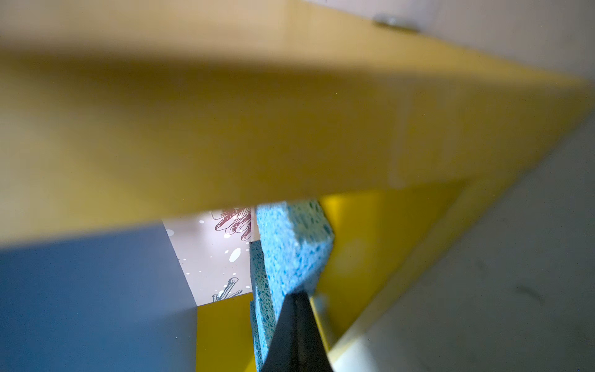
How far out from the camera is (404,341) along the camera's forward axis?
67 millimetres

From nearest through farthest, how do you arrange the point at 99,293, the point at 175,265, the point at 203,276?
the point at 99,293 → the point at 175,265 → the point at 203,276

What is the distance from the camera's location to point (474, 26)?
4.1 cm

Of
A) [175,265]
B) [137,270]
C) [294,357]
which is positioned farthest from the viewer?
[175,265]

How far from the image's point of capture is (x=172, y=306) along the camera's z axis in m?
0.290

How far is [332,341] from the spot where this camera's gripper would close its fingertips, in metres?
0.023

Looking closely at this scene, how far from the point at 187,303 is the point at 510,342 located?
42.6 centimetres

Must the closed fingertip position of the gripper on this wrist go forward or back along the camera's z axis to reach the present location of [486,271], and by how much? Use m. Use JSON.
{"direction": "back", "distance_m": 0.052}

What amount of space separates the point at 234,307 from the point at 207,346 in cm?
7.6

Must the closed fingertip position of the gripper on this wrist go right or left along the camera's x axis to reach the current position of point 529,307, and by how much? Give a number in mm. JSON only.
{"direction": "right", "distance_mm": 41}

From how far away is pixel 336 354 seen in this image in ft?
0.339

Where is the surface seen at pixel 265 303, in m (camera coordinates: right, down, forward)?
(-0.032, 0.113, 0.213)

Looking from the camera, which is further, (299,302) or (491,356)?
(299,302)

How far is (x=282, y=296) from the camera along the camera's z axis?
0.100m

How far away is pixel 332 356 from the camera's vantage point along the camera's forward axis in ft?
0.342

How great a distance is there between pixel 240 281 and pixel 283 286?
2.365 ft

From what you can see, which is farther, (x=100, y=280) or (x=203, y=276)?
(x=203, y=276)

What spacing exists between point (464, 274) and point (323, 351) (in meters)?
0.044

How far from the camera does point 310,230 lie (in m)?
0.080

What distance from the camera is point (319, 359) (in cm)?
6.1

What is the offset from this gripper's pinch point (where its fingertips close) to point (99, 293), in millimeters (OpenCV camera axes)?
(-142, 23, 55)

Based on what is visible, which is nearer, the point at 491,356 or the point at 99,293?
the point at 491,356

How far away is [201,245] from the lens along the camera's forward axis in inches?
23.01

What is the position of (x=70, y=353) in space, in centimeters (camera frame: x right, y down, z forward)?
(-13.1, 9.2, 12.1)

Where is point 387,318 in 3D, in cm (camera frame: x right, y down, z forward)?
(3.2, 4.3, 7.2)

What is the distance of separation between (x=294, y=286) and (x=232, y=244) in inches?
22.50

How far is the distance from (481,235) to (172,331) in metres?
0.362
